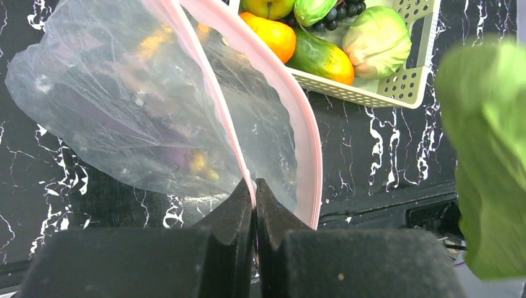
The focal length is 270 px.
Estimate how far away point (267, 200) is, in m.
0.107
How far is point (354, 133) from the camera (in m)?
0.451
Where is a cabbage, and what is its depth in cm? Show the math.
Location: (377, 38)
Edge pixels: (349, 56), (406, 27)
Span in the image = √((406 - 349)² + (56 - 27)²) = 64 px
Physical span ≈ 8.6 cm
Depth = focal length · physical span / span in the image = 270 · 8.6 / 64 = 36.3 cm
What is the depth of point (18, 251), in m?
0.315
